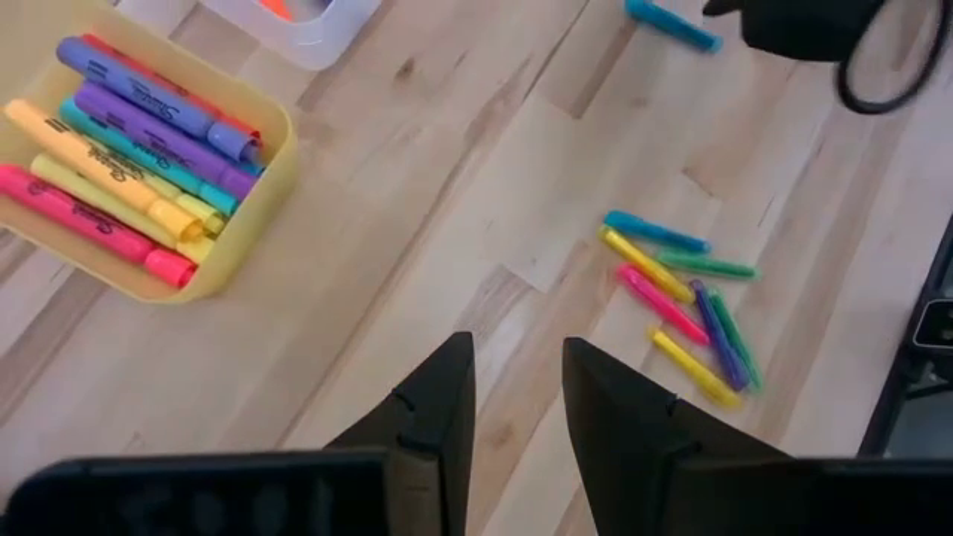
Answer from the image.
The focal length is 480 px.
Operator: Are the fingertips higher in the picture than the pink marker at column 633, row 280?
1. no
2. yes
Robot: 1
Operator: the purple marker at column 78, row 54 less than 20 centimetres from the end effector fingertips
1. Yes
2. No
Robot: 2
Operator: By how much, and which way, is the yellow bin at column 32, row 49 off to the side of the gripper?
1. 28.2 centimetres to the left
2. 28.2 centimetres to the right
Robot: 1
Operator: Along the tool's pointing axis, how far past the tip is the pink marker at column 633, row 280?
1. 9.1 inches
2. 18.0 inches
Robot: 1
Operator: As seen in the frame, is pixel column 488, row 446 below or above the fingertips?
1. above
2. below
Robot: 2
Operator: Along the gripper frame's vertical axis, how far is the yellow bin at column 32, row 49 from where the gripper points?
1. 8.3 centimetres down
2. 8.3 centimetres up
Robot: 2
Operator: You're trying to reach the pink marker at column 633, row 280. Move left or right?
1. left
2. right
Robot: 2
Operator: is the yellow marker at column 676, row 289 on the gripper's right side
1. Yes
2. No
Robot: 1
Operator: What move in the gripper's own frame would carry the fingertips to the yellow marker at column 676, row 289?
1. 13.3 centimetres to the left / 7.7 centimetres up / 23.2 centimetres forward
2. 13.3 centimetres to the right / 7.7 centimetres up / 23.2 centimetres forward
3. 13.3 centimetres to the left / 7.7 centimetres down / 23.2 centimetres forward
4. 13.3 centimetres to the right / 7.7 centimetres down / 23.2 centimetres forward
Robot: 4
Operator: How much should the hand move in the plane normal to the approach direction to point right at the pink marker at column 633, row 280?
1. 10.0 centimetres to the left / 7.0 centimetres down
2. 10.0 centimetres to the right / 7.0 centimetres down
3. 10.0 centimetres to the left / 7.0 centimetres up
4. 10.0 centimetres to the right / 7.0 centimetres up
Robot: 2
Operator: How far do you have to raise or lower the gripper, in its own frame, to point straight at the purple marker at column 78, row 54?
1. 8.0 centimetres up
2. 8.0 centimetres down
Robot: 1
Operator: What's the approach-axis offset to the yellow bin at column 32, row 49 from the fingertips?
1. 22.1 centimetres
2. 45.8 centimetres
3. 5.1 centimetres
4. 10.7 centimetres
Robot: 1
